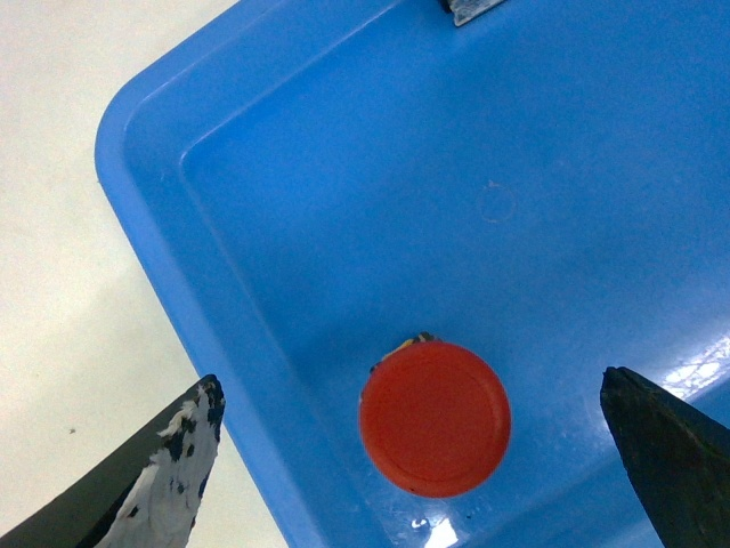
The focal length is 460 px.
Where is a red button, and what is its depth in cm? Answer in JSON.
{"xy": [435, 408], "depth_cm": 11.5}
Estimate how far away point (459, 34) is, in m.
0.210
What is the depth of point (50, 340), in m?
0.224
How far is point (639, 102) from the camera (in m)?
0.195
